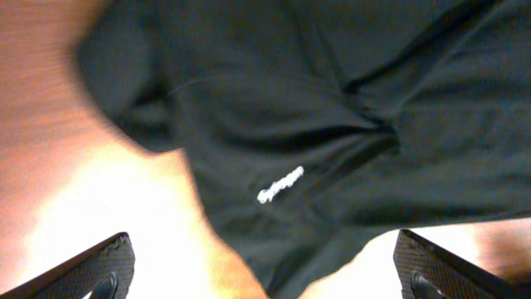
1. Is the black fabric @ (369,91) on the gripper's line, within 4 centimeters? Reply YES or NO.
NO
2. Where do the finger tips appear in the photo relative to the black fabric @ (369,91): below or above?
below
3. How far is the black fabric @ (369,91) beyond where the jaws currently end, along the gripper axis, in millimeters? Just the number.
170
